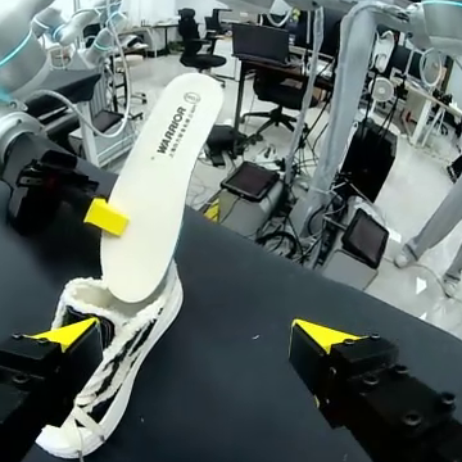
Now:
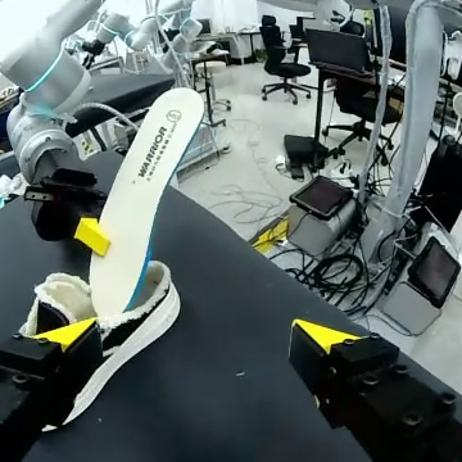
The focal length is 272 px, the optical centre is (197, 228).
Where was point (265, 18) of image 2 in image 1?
[184, 11]
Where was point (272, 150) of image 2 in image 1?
hidden
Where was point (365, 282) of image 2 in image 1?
[299, 255]
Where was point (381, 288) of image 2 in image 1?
[316, 258]
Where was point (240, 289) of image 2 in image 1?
[229, 265]
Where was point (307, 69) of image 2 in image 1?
[222, 60]
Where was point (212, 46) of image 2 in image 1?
[133, 40]
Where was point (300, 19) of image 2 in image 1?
[216, 11]
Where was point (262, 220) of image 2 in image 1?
hidden
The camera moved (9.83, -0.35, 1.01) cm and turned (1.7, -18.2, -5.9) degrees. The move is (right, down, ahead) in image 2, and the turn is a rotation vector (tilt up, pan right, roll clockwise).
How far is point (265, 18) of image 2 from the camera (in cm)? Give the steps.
Same point in image 1: (184, 11)
Lens distortion: too large to triangulate
Estimated depth ≈ 267.3 cm
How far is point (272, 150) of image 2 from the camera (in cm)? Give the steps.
Same point in image 1: hidden, so can't triangulate
Estimated depth ≈ 211.1 cm
